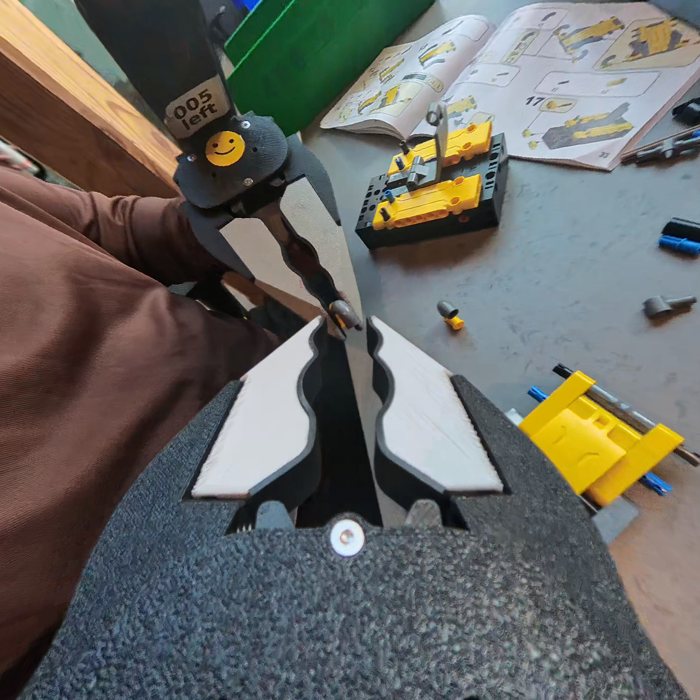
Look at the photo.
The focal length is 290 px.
### Depth of the yellow sub-assembly at [591, 443] from the viewer?
A. 24 cm
B. 6 cm
C. 12 cm
C

### how far is it the open instruction booklet at [530, 67] to the yellow sub-assembly at [591, 443]
A. 48 cm
B. 28 cm
B

### Estimate, in the real 3D scene, the distance from the black-and-yellow block assembly at [435, 196] to the green box at [314, 49].
A. 69 cm
B. 34 cm
B

### what is distance of the open instruction booklet at [530, 67] to the camera
A. 23 cm
B. 43 cm
A

### How much further from the lens than the point at [244, 264] is the point at [574, 12]?
A. 2 cm
B. 5 cm
B

### For the green box at [314, 49] and the black-and-yellow block assembly at [435, 196], which is farther from the camera?
A. the green box
B. the black-and-yellow block assembly
A

### I'm checking: the point at [263, 395] further than 12 cm from the camera?
A. No
B. Yes
A

### If I'm looking through this camera, how far away is the point at [555, 100]?
A. 100 cm
B. 59 cm
C. 21 cm
D. 35 cm
C

